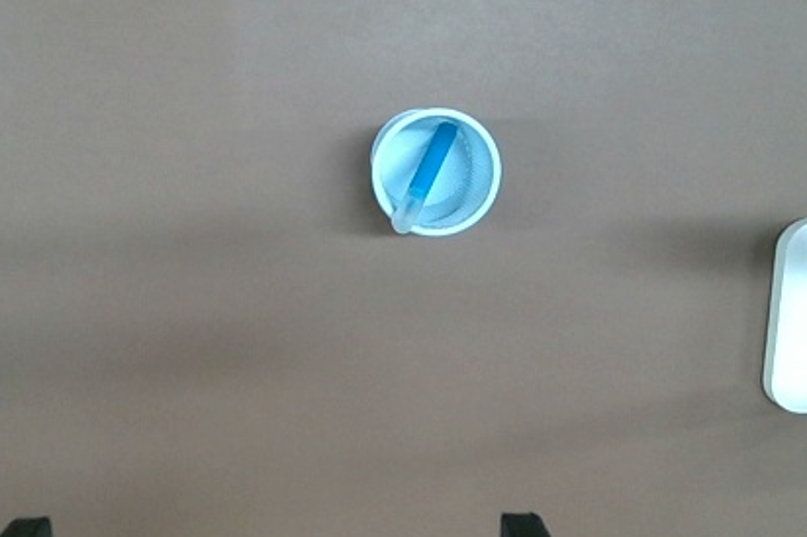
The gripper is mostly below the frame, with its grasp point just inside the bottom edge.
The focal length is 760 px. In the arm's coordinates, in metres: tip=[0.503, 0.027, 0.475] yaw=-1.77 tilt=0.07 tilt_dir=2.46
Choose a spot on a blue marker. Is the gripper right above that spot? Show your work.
Blue marker: pixel (437, 149)
Where the gripper would land: (328, 221)
Offset right in the image ≈ 0.084 m
Offset up in the image ≈ 0.061 m
Image right, in the arm's axes = (cos(yaw), sin(yaw)) = (cos(-1.77), sin(-1.77)) = (-0.198, -0.980)
Image up, in the arm's axes = (-sin(yaw), cos(yaw)) = (0.980, -0.198)
Move = offset right · image right + offset up · image up = 0.084 · (-0.198, -0.980) + 0.061 · (0.980, -0.198) = (0.043, -0.094) m
Target = tip + move = (0.503, 0.027) + (0.043, -0.094) = (0.546, -0.067) m
Distance to move = √(0.043² + (-0.094)²) = 0.103 m
Lined up (within 0.02 m)? 0.103 ≥ 0.02, so no
